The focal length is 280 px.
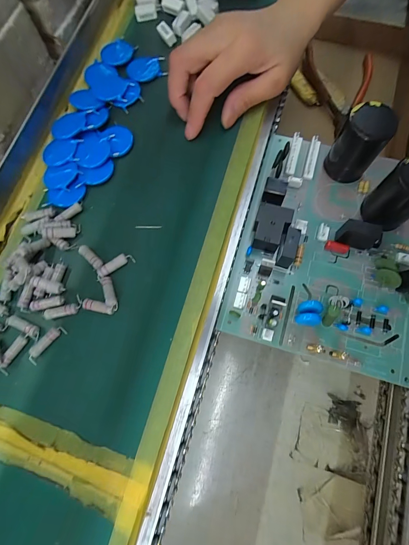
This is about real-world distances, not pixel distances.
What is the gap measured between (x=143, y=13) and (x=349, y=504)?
54.1cm

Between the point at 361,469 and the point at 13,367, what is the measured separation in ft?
1.054

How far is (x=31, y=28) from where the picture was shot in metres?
0.330

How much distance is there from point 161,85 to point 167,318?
0.770 feet

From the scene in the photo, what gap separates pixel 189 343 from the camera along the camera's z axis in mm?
198

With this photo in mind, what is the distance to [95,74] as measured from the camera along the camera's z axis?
0.279 meters

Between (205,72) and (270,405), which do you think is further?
(270,405)

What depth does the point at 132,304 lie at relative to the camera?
221mm

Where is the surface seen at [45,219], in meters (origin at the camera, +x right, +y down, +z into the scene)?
(-0.134, -0.045, 0.238)

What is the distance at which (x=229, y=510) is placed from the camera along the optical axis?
26.8cm

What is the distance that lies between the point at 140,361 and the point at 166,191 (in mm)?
143

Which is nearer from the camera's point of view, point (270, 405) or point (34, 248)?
point (34, 248)

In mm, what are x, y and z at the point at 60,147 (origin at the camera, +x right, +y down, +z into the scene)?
(-130, -113, 254)

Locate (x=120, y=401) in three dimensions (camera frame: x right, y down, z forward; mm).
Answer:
(-59, 91, 198)

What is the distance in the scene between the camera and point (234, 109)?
240 millimetres

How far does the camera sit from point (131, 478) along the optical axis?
0.175m

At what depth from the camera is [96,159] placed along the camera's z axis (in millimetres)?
250

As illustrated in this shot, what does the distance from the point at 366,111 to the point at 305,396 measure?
0.260 metres

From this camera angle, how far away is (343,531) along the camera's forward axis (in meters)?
0.259

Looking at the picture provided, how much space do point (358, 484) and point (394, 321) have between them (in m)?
0.175

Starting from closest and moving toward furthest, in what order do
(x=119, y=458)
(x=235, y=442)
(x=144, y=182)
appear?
1. (x=119, y=458)
2. (x=144, y=182)
3. (x=235, y=442)

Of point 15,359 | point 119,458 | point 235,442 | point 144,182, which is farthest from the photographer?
point 235,442

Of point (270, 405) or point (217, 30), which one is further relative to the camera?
point (270, 405)
